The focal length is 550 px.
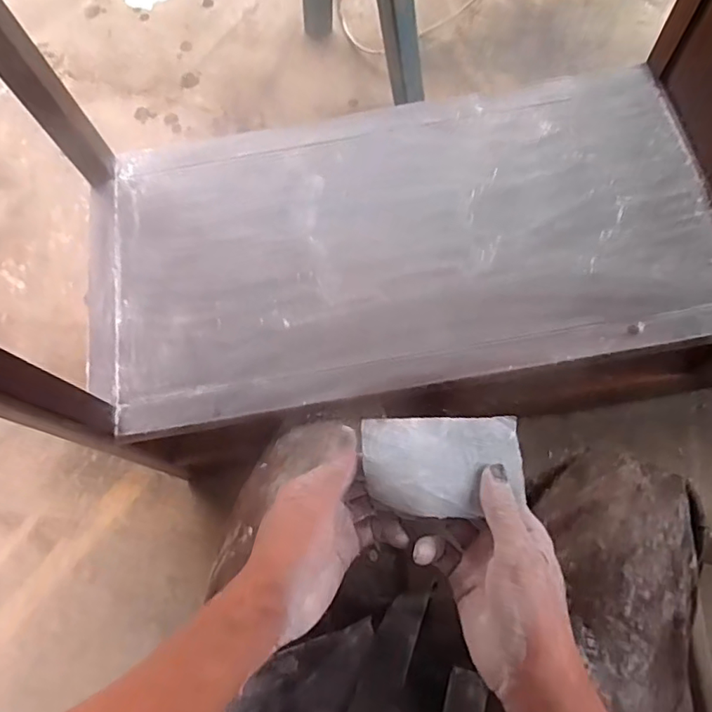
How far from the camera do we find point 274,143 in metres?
0.650

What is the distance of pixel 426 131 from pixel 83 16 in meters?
0.910

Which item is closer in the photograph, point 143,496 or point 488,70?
point 143,496

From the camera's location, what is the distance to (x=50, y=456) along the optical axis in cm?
84.1

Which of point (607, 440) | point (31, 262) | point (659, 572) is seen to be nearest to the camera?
point (659, 572)

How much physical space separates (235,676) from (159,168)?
21.49 inches

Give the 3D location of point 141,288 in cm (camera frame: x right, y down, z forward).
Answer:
(-23.2, -7.3, 59.2)

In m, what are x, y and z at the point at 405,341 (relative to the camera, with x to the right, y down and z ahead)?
(0.050, -0.015, 0.550)

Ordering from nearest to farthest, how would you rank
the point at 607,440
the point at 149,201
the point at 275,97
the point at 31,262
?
the point at 149,201, the point at 607,440, the point at 31,262, the point at 275,97

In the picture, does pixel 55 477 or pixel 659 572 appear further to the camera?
pixel 55 477

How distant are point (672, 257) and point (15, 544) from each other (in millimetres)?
940

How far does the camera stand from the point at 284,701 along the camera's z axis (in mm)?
424

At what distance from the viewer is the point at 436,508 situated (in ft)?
1.228

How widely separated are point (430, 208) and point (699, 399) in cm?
51.8

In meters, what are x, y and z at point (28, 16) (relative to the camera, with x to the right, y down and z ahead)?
(-0.667, -0.692, 1.112)

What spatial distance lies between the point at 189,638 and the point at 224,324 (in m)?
0.318

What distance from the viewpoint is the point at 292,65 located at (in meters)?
1.067

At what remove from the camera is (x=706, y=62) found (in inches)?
22.29

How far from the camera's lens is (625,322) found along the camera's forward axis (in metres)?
0.546

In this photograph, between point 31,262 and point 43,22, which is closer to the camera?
point 31,262

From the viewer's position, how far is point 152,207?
0.622 m

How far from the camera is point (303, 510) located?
0.363 m

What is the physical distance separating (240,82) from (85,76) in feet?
1.020
